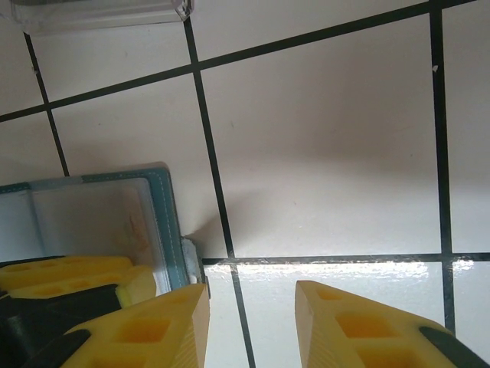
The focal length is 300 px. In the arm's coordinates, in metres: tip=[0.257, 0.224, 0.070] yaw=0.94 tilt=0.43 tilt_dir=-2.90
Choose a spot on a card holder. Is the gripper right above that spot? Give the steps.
Card holder: pixel (164, 222)
Going straight down, the gripper lands at: (290, 234)
Error right in the picture ≈ -0.068 m
Error up in the picture ≈ 0.001 m
Picture right, in the arm's axes = (cos(yaw), sin(yaw)) = (cos(0.94), sin(0.94)) = (0.590, 0.808)
Picture up, in the arm's axes = (-sin(yaw), cos(yaw)) = (-0.808, 0.590)
Move = error right · picture right + error up · picture up = -0.068 · (0.590, 0.808) + 0.001 · (-0.808, 0.590) = (-0.041, -0.054) m
Goal = tip + move = (0.257, 0.224) + (-0.041, -0.054) = (0.216, 0.170) m
Distance to move = √((-0.041)² + (-0.054)²) = 0.068 m
Lined up (within 0.02 m)? 0.068 ≥ 0.02, so no
